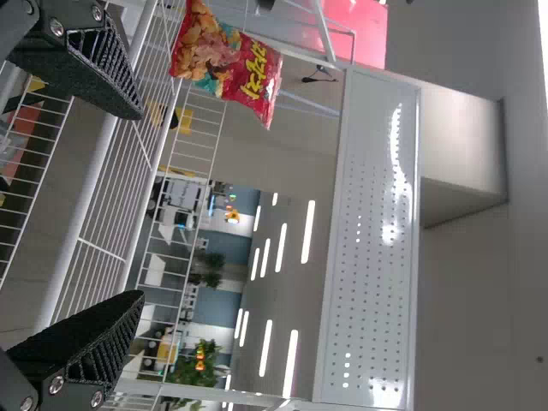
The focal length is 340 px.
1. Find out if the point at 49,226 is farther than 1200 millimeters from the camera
No
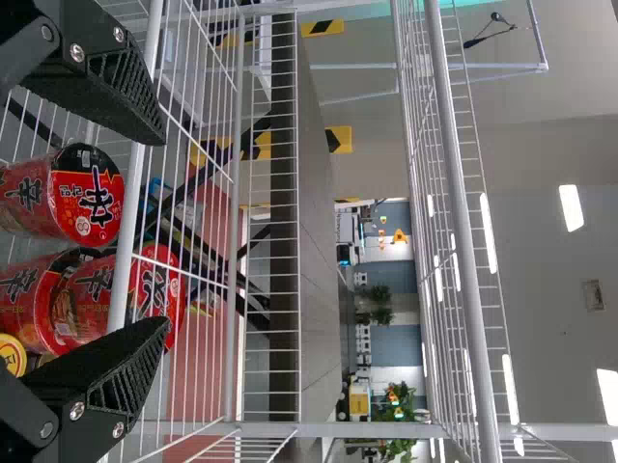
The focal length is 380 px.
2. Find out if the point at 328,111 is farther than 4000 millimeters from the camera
No
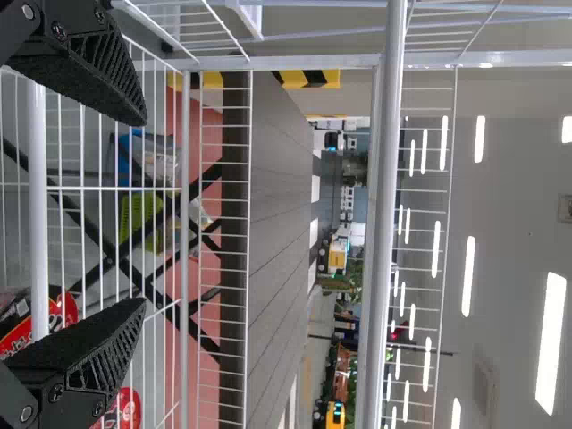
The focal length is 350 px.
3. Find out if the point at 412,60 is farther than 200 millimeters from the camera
Yes
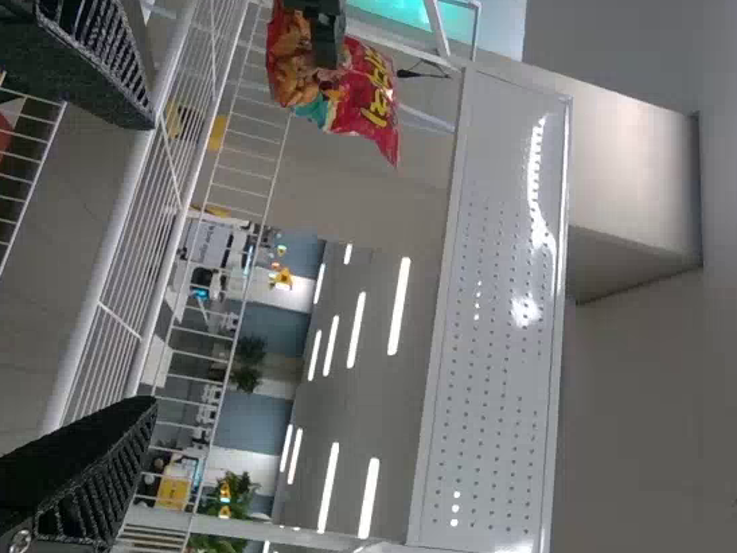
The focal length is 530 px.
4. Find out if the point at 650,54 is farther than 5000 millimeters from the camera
No
